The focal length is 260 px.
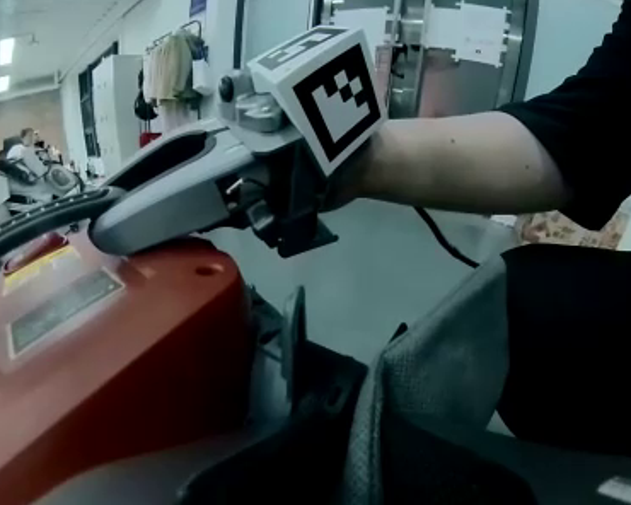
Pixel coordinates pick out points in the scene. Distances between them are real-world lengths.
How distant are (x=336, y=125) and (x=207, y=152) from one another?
7.9 cm

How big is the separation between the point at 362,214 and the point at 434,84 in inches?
45.71

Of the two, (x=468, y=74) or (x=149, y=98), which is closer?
(x=468, y=74)

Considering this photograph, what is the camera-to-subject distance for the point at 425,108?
5.664 ft

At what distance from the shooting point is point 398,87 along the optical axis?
176.8 cm

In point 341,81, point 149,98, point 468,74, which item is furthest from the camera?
point 149,98

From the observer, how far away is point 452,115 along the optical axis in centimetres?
163.8

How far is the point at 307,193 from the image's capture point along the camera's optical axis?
17.8 cm

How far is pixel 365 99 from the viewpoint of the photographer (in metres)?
0.146

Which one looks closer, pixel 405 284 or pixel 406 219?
pixel 405 284

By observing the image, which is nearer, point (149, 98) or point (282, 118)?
point (282, 118)

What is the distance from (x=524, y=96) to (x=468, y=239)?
112.3 cm

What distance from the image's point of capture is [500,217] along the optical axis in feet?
5.387

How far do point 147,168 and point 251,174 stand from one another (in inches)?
3.58

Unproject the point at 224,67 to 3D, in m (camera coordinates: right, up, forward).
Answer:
(-0.942, 1.858, 2.315)

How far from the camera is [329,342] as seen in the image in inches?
25.57

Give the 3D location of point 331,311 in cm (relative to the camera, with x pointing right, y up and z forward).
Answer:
(4.7, -17.7, 76.0)

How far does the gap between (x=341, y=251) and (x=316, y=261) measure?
0.143 metres

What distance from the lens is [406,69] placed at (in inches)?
65.95

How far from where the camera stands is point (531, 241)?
1.236 metres

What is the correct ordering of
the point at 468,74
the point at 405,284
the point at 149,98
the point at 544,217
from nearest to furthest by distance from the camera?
the point at 405,284
the point at 544,217
the point at 468,74
the point at 149,98

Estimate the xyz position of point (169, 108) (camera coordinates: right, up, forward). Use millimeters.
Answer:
(-1390, 1378, 2201)

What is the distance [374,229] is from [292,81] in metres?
1.262
